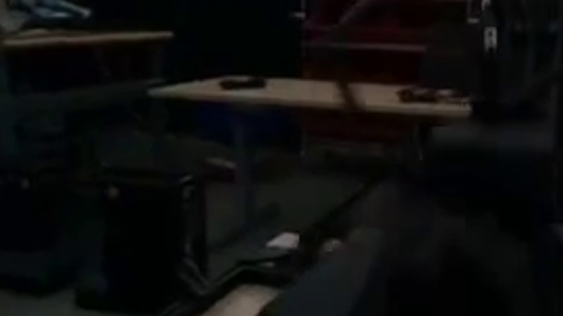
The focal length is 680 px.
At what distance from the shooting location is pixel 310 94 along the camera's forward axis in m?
3.155

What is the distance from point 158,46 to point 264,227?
1360mm

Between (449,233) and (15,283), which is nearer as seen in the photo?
(449,233)

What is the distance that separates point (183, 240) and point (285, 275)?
5.913ft

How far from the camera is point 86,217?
9.114 ft

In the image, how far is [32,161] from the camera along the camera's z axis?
299.9 cm

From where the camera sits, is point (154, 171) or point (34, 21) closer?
point (154, 171)

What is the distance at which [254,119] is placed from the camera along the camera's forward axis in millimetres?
3603

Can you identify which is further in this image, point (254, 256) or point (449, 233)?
point (254, 256)

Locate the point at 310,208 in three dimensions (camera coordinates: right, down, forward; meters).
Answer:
(0.168, 0.274, 3.670)

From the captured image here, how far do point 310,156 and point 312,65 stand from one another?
2.726 feet

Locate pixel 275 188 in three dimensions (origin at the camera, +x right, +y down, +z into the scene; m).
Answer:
(-0.021, 0.178, 4.069)

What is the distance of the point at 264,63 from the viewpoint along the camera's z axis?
4188mm

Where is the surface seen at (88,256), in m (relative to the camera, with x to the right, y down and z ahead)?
(-0.743, 0.389, 2.840)

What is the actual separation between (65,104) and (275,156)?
1.363 meters

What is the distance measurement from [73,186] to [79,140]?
102.0 centimetres

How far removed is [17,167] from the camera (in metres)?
2.946

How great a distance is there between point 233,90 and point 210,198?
806 millimetres

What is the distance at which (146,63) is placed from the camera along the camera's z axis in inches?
160.19

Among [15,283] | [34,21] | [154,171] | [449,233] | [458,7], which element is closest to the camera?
[449,233]

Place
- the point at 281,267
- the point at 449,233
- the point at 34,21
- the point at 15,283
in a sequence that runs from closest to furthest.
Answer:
1. the point at 449,233
2. the point at 281,267
3. the point at 15,283
4. the point at 34,21

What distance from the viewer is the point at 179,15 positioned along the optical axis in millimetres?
4427

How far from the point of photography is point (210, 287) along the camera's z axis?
32.25 inches
